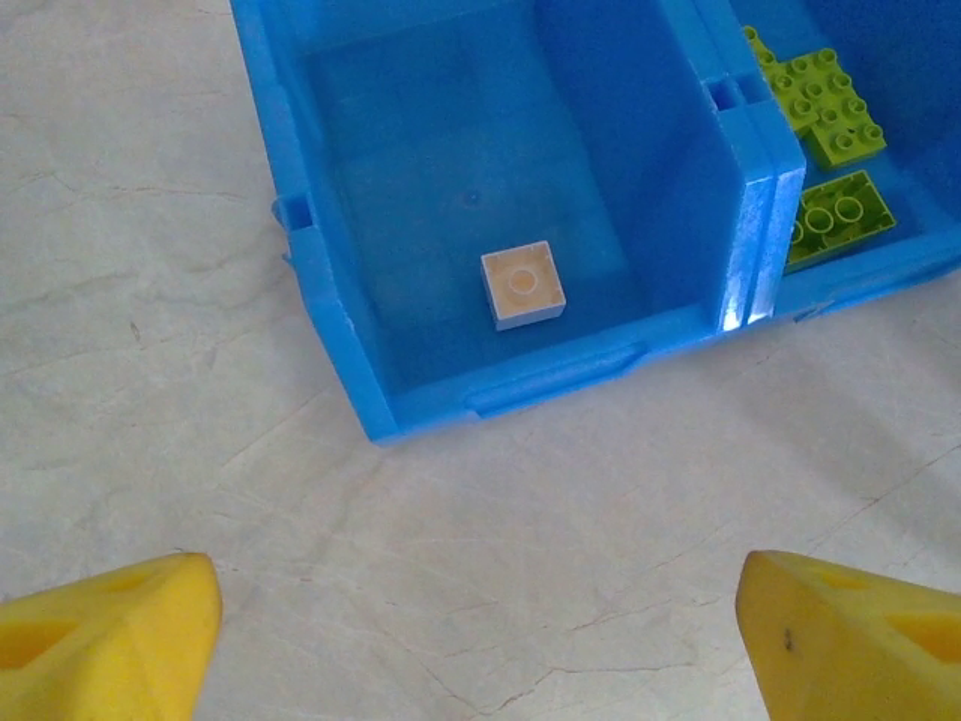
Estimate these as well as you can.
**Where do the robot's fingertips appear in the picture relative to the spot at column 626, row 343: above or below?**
Below.

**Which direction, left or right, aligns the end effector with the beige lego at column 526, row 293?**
Right.

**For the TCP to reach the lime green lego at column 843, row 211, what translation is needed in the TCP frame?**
18.2 centimeters right, 1.4 centimeters up and 22.2 centimeters forward.

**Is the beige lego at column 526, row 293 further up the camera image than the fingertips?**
Yes.

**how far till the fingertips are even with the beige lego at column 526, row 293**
Around 18.5 centimeters.

